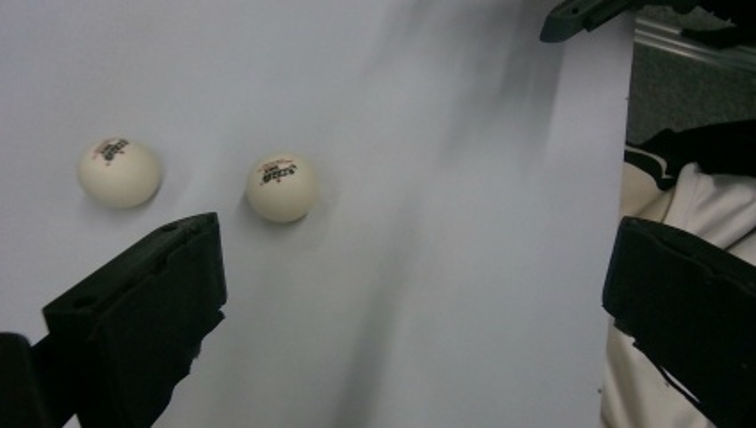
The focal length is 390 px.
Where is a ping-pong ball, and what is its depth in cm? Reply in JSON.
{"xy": [118, 164], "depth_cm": 20.5}
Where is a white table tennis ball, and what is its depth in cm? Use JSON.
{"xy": [282, 182], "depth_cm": 20.4}
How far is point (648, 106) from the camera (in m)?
1.00
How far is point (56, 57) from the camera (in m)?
0.27
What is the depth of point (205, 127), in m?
0.26
